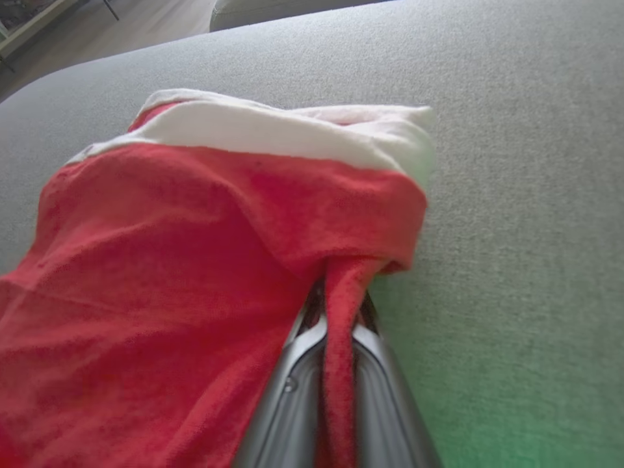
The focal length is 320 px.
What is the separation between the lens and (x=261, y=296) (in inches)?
3.90

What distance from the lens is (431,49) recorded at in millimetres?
188

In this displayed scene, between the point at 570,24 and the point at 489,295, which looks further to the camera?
the point at 570,24

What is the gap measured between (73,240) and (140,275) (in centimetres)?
3.1

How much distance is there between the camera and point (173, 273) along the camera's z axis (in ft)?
0.31

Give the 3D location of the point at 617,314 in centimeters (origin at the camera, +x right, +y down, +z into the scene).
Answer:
(8.9, 2.3, 8.5)

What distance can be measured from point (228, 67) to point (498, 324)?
0.814 ft

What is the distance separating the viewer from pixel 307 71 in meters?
0.21

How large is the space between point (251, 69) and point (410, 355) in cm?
22.2

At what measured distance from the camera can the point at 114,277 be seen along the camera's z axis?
9.7 cm

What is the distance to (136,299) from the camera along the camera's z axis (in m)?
0.10

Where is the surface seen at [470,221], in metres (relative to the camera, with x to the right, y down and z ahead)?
(0.058, -0.004, 0.114)

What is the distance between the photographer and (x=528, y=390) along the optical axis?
0.273ft

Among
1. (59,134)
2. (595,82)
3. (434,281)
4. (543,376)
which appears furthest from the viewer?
(59,134)

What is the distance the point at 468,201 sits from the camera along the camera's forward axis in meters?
0.12

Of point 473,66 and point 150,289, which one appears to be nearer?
point 150,289

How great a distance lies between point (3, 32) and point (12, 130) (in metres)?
1.86
